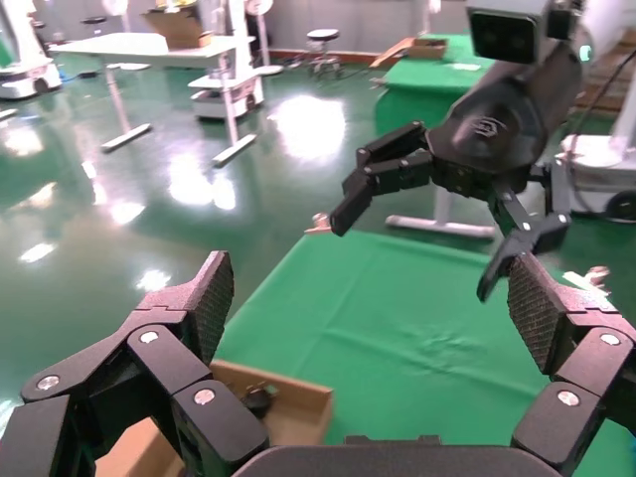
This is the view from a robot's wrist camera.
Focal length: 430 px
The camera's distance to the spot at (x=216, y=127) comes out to 3.9 metres.
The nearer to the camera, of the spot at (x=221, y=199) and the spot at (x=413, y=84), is the spot at (x=413, y=84).
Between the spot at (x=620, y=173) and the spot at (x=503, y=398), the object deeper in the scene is the spot at (x=620, y=173).
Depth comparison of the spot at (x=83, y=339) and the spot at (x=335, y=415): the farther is the spot at (x=83, y=339).
